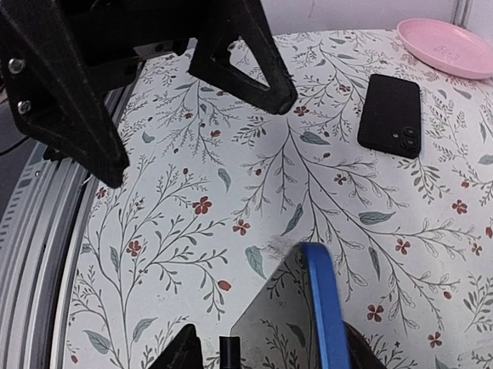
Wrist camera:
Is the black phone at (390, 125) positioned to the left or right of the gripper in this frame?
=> From what I can see, right.
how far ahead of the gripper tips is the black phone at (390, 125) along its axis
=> 23 cm forward.
